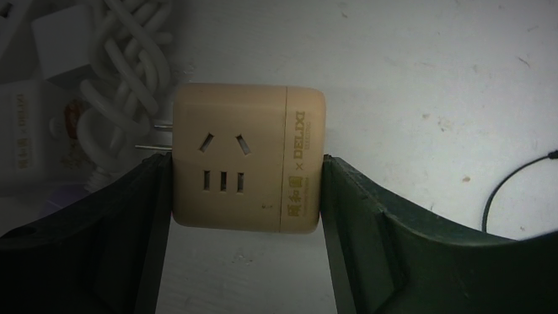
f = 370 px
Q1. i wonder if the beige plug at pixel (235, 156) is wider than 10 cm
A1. No

